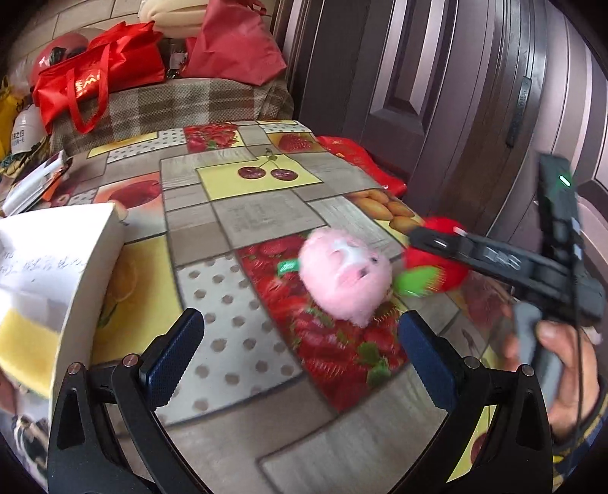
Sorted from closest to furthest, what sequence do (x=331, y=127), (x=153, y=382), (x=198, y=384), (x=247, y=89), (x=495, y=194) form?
(x=153, y=382) < (x=198, y=384) < (x=495, y=194) < (x=247, y=89) < (x=331, y=127)

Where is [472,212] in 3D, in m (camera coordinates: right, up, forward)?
(0.321, 0.066, 0.349)

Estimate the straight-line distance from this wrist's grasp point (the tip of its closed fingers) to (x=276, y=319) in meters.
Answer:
0.035

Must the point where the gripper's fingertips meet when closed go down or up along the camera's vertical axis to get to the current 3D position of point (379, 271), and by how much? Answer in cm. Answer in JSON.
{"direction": "up", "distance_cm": 2.1}

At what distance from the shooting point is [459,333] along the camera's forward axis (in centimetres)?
16.6

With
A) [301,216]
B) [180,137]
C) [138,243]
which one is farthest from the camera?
[180,137]

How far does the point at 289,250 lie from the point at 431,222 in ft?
0.420

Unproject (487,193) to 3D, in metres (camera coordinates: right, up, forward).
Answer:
(0.334, 0.098, 0.313)

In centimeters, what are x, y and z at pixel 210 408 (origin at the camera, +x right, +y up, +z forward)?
(-5.1, -9.0, 10.2)

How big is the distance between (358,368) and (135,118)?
2.288 ft

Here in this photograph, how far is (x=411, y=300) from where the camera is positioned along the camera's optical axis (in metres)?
0.188

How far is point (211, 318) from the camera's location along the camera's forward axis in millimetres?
148

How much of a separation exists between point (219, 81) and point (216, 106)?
0.242 ft

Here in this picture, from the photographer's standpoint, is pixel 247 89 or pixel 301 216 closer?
pixel 301 216

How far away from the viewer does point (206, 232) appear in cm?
21.2

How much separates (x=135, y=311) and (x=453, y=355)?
0.627 feet

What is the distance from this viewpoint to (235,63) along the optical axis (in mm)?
445

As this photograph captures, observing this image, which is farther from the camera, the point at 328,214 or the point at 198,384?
the point at 328,214

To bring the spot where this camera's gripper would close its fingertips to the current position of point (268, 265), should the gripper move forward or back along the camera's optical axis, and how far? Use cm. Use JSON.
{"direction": "forward", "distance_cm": 6.4}

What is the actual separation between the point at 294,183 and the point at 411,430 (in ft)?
0.993

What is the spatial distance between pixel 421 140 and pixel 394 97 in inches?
6.35

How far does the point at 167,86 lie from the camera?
41.9 cm

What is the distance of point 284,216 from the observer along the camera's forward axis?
251 millimetres

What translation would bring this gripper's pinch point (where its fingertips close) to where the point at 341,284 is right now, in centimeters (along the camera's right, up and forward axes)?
(2.4, 1.3, 0.5)

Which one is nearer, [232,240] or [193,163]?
[232,240]

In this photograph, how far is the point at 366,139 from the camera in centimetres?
68.1

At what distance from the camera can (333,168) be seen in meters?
0.373
